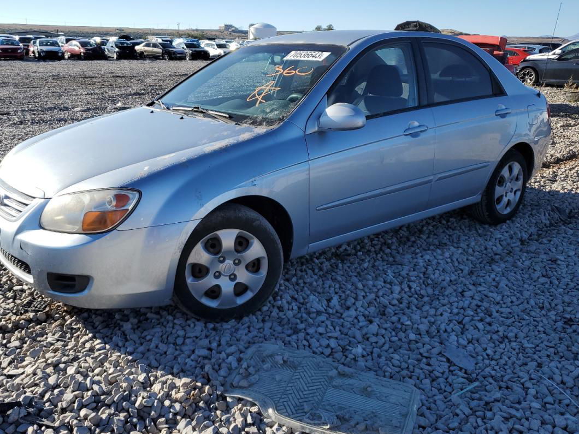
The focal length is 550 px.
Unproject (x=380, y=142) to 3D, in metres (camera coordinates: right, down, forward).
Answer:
(0.63, -0.52, 3.80)

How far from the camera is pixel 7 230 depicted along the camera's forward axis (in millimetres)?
3017

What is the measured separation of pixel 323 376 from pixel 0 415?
61.0 inches

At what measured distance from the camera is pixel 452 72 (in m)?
4.51

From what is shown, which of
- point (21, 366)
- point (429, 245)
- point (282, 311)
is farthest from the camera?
point (429, 245)

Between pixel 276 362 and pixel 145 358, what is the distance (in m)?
0.71

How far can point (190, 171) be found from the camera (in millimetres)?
3008

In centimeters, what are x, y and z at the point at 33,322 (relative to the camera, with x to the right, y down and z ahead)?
(-155, 64, 329)

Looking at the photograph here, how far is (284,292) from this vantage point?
3.69 m

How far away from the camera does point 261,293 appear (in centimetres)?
337

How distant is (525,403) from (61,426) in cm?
219

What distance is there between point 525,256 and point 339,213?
71.3 inches

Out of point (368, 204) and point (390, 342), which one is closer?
point (390, 342)

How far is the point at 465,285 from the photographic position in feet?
13.1

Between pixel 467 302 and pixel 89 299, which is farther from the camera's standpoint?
pixel 467 302

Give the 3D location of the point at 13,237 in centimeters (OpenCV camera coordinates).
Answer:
(-151, 11, 297)

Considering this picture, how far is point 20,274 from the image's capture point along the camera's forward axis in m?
3.05

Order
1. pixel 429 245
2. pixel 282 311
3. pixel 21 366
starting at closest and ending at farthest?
pixel 21 366
pixel 282 311
pixel 429 245

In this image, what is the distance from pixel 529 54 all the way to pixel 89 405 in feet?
89.9

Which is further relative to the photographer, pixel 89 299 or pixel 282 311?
pixel 282 311

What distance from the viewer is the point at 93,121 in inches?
162

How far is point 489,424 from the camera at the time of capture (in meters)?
2.57

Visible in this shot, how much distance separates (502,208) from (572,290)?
4.23 feet
